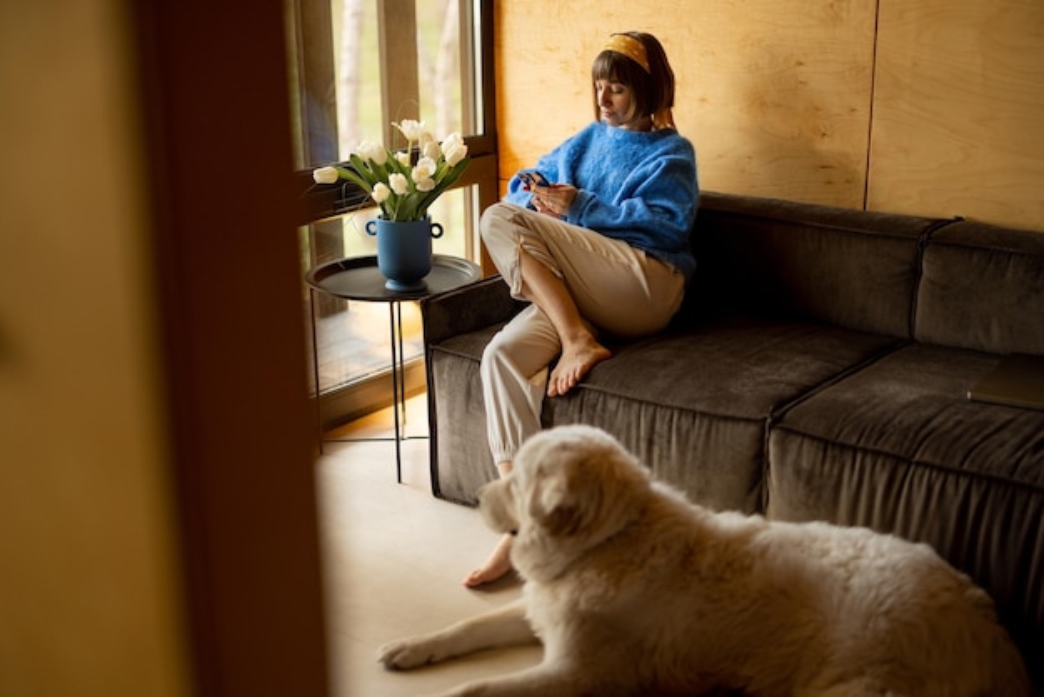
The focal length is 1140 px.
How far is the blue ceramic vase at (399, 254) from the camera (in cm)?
321.9
